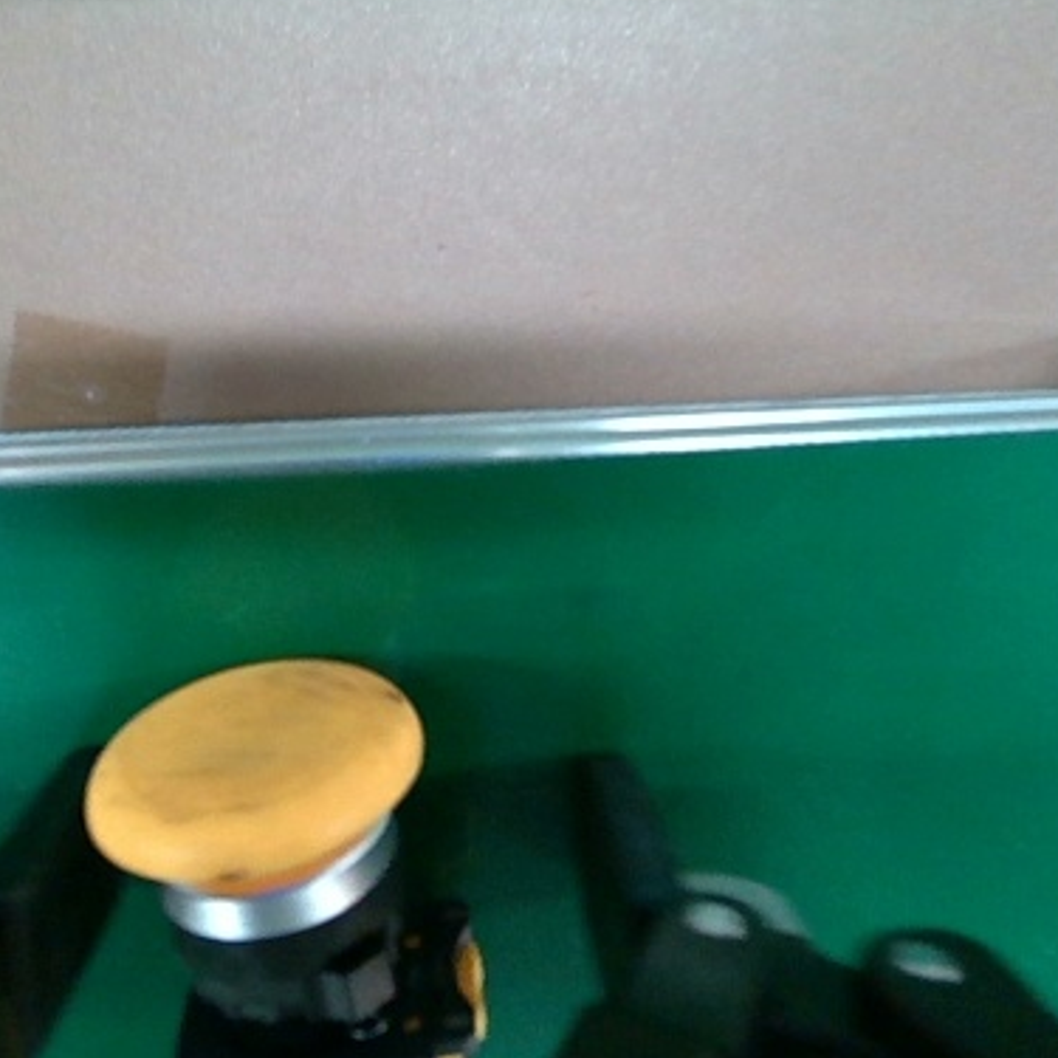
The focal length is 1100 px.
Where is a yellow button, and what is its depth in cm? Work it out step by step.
Location: (258, 771)
Opposite edges: (90, 833), (419, 723)
Apparent size = √((419 − 90)² + (833 − 723)²) = 347 px
True size ≈ 3.8 cm
Depth = focal length × true size ÷ apparent size = 1100 × 3.8 ÷ 347 = 12.0 cm
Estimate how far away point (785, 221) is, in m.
0.202
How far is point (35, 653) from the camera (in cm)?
14.2
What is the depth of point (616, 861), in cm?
12.6
